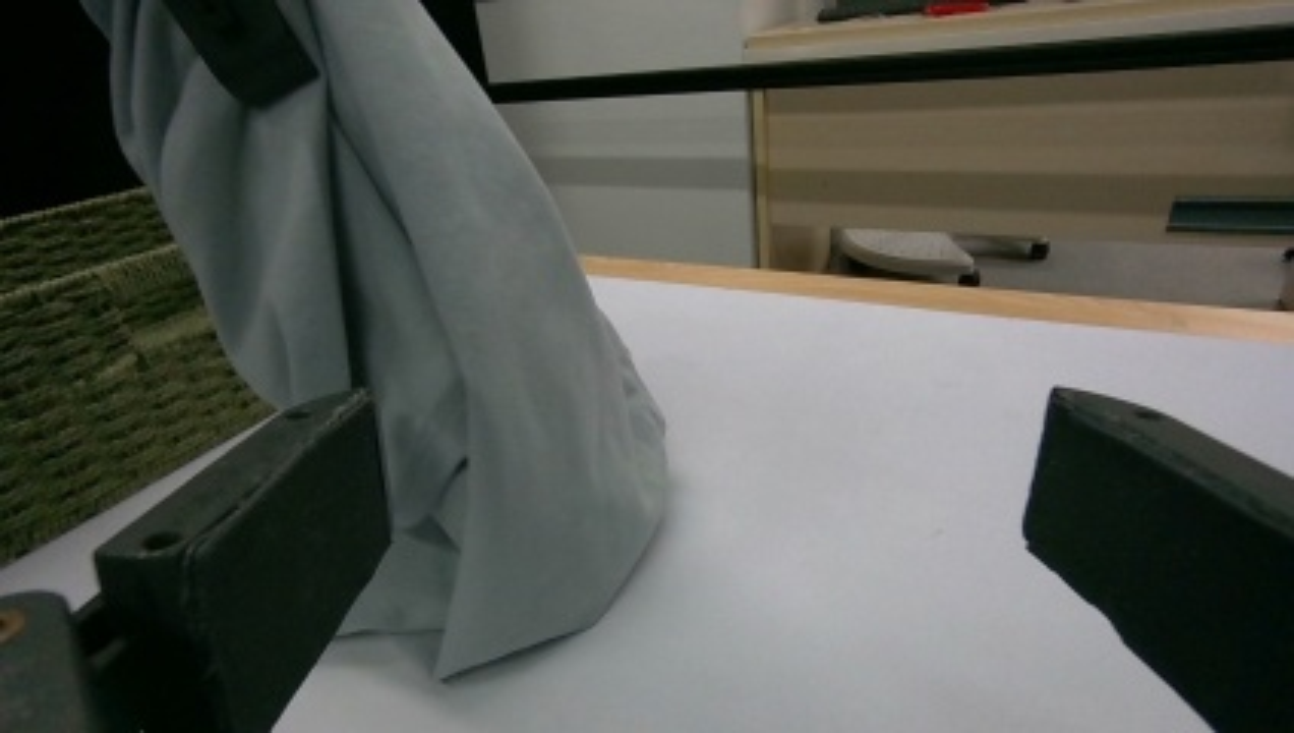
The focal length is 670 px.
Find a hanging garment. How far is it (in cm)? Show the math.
Position in the image: (462, 340)
Endpoints: (232, 362), (556, 213)
Span in the image = √((556 - 232)² + (362 - 213)²) = 357 px
Real span ≈ 11.8 cm
Depth = focal length × real span / span in the image = 670 × 11.8 / 357 = 22.1 cm
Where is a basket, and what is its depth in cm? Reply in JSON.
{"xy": [96, 349], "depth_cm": 34.4}
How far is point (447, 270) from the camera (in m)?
0.205
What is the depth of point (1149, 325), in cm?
43.4
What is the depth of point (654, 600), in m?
0.258
